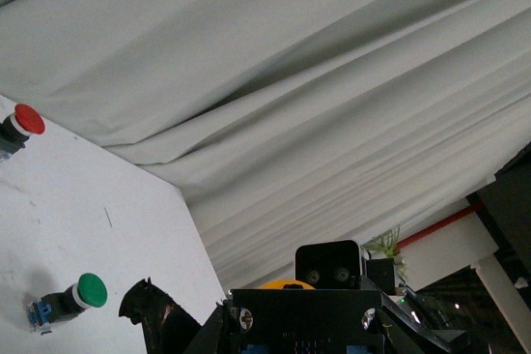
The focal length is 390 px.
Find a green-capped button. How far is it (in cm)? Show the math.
Location: (91, 287)
Opposite edges: (79, 278), (104, 303)
Span in pixels = √((104 − 79)² + (303 − 278)²) = 35 px
True span ≈ 3.7 cm
Depth = focal length × true span / span in pixels = 390 × 3.7 / 35 = 41.2 cm
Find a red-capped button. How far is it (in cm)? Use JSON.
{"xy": [26, 116], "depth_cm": 42.7}
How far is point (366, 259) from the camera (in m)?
0.245
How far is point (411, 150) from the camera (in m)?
1.339
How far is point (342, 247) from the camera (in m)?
0.232
